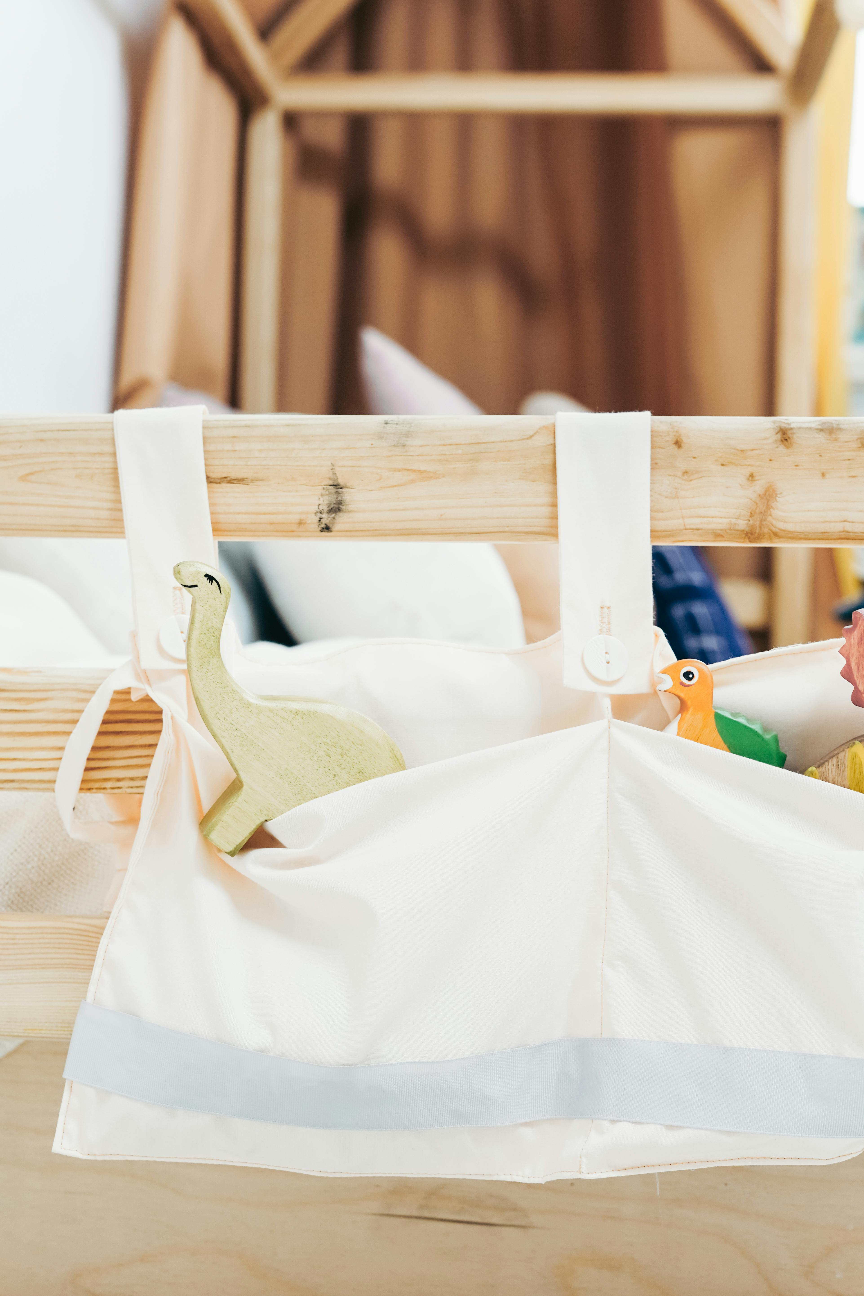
I need the width of the green wooden toy seen at (x=270, y=730).
A: 16 cm
B: 11 cm
C: 7 cm
D: 5 cm
B: 11 cm
I'm trying to tell which is farther from the camera, the wooden roof beam seen at (x=535, y=92) or the green wooden toy seen at (x=270, y=730).
A: the green wooden toy
B: the wooden roof beam
B: the wooden roof beam
Along whichever side is longest, how long is the wooden roof beam seen at (x=535, y=92)?
A: 132 cm
B: 44 cm
C: 228 cm
D: 76 cm
D: 76 cm
